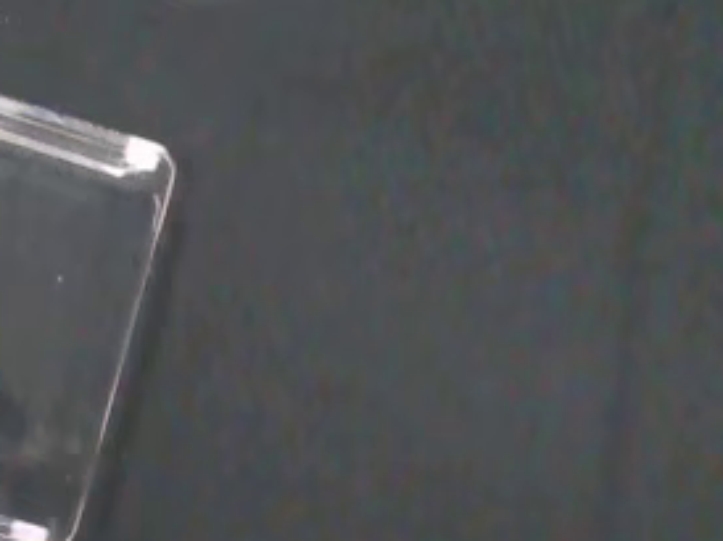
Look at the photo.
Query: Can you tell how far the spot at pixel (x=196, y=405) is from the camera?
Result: 33.5 cm
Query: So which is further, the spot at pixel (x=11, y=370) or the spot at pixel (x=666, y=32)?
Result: the spot at pixel (x=666, y=32)
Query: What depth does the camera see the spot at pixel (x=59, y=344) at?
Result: 33.1 cm
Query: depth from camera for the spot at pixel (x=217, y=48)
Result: 37.5 cm
